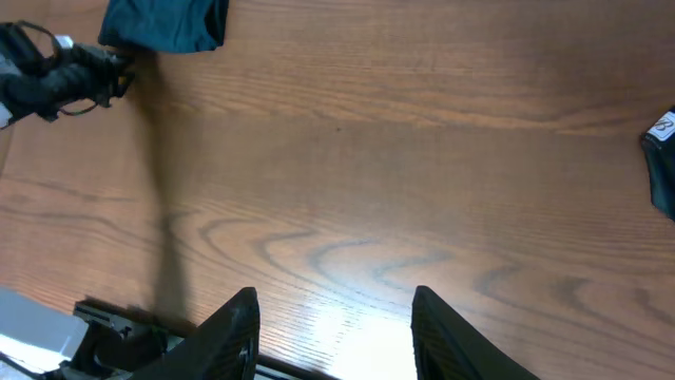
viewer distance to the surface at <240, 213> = 22.6 in
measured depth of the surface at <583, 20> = 17.9 in
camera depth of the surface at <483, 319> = 17.3 in
